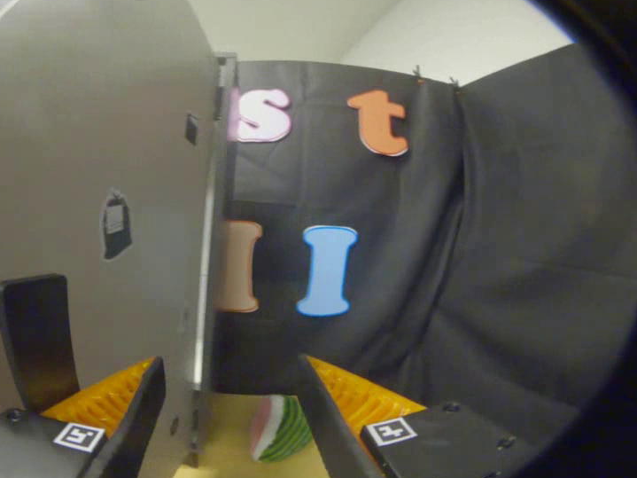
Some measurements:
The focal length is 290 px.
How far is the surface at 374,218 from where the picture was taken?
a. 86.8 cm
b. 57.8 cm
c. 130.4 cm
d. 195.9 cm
a

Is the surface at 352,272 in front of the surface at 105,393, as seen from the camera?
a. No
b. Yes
a

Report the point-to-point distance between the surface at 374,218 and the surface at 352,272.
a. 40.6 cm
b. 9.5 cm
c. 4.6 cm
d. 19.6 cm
d

